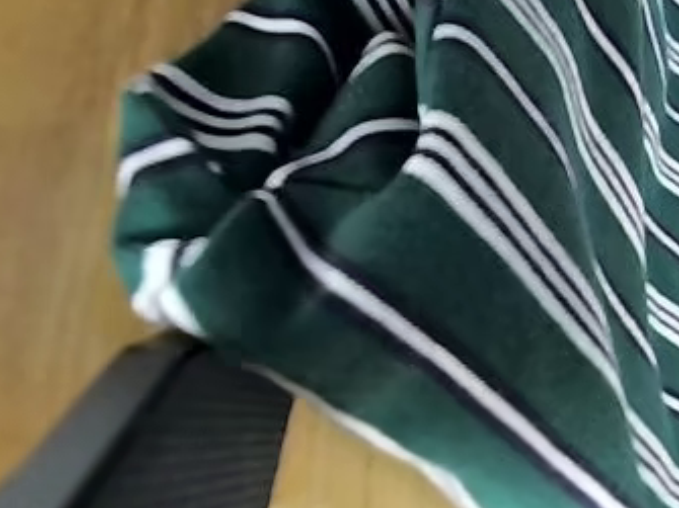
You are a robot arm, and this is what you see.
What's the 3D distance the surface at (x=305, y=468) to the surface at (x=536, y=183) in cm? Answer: 7.6
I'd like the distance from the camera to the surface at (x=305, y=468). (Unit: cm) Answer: 13.0
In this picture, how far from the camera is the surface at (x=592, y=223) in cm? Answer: 13.6
